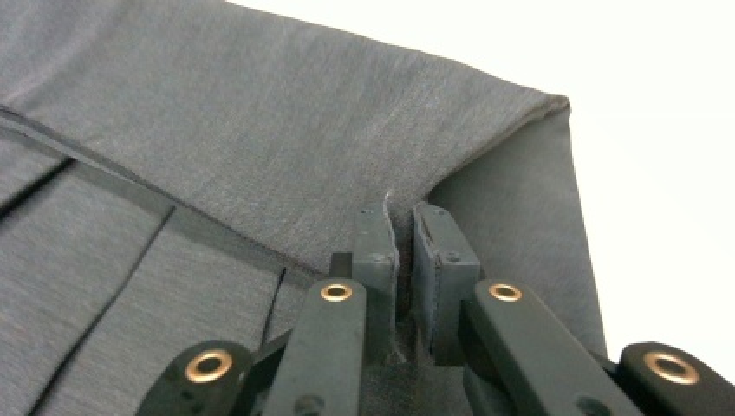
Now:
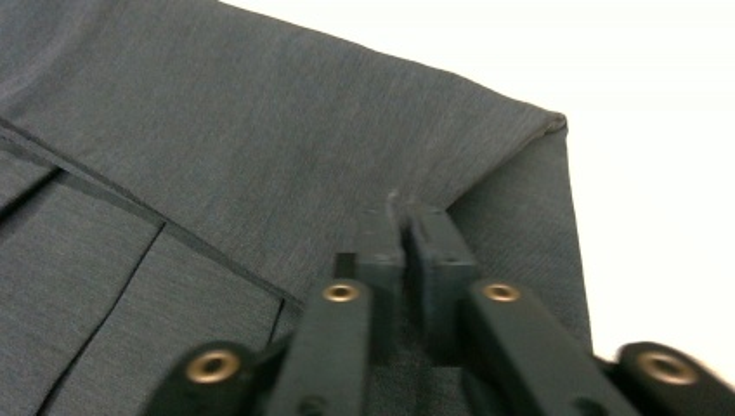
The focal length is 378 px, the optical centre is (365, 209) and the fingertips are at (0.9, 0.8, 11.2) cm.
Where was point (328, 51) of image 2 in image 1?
[333, 42]
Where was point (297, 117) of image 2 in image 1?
[303, 100]
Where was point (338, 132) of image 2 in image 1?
[345, 113]
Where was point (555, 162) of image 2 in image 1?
[557, 141]
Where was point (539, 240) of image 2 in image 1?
[542, 216]
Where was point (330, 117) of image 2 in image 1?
[336, 99]
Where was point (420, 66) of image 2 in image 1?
[419, 53]
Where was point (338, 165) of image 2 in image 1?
[345, 143]
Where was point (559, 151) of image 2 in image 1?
[561, 131]
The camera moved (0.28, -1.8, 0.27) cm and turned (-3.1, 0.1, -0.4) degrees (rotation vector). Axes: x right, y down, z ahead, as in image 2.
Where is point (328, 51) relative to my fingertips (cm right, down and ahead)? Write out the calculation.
In image 1: (333, 42)
Lens distortion: small
Corrected for the turn = (333, 42) rotated by (3.1, -0.1, 0.4) degrees = (333, 17)
Parallax in y = 17 - 51 = -34 px
Pixels from centre = 17 - 209 = -192 px
Depth = (focal length × move down - pixels from centre × move ahead) / parallax = (378 × (-1.8) - (-192) × 0.27) / (-34) = (-680.4 - (-51.84)) / (-34) = -628.56 / (-34) = 18.5 cm
Right of the camera = (x - centre x) × depth / focal length = (328 - 365) × 18.5 / 378 = -1.8 cm
Down from the camera = (y - centre y) × depth / focal length = (51 - 209) × 18.5 / 378 = -7.7 cm
From the fingertips = (right, down, depth) - fingertips = (-1.8, -7.7, 18.5) - (0.9, 0.8, 11.2) = (-2.7, -8.5, 7.3) cm
Between the fingers? no
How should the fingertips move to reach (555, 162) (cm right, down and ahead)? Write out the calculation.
In image 1: (557, 141)
Lens distortion: small
Corrected for the turn = (557, 141) rotated by (3.1, -0.1, 0.4) degrees = (559, 121)
Parallax in y = 121 - 162 = -41 px
Pixels from centre = 121 - 209 = -88 px
Depth = (focal length × move down - pixels from centre × move ahead) / parallax = (378 × (-1.8) - (-88) × 0.27) / (-41) = (-680.4 - (-23.76)) / (-41) = -656.64 / (-41) = 16.0 cm
Right of the camera = (x - centre x) × depth / focal length = (555 - 365) × 16.0 / 378 = 8.0 cm
Down from the camera = (y - centre y) × depth / focal length = (162 - 209) × 16.0 / 378 = -2.0 cm
From the fingertips = (right, down, depth) - fingertips = (8.0, -2.0, 16.0) - (0.9, 0.8, 11.2) = (7.1, -2.8, 4.8) cm
Between the fingers? no
